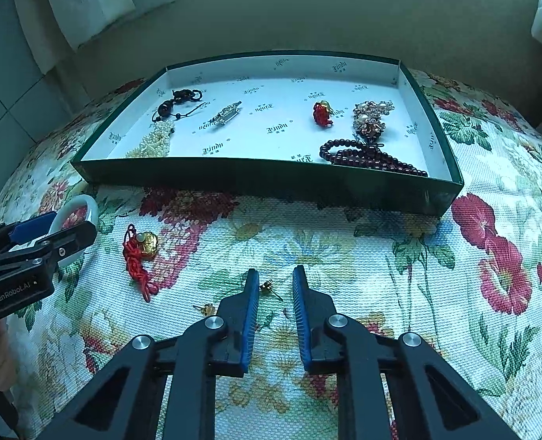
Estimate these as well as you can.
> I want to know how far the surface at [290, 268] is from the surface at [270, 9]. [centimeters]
It comes to 45.6 centimeters.
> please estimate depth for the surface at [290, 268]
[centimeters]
I'd say 13.5 centimeters.
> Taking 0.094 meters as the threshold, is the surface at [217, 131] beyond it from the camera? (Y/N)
Y
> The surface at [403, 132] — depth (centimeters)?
About 18.7 centimeters.
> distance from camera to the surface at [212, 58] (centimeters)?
Its depth is about 27.5 centimeters.
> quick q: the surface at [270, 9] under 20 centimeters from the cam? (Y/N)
N
